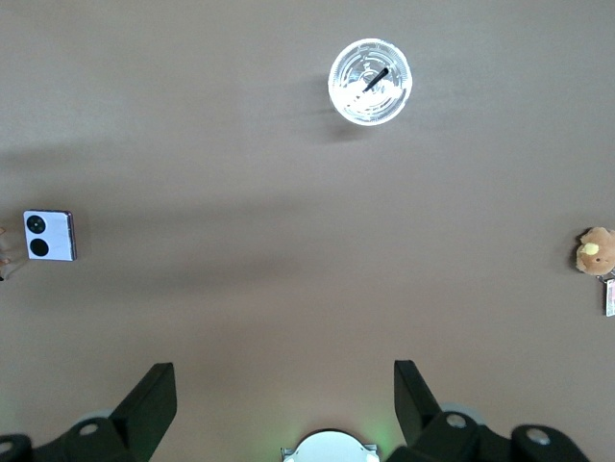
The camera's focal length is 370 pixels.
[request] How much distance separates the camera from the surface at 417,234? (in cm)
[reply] 61.5 centimeters.
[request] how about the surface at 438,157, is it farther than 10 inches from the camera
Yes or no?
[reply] Yes.
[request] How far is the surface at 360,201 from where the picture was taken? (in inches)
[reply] 23.8 inches.
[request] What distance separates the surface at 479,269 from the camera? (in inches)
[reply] 24.6 inches.
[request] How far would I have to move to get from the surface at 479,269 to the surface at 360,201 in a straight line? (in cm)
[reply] 23.3 centimeters.
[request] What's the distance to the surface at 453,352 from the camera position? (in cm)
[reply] 66.4 centimeters.
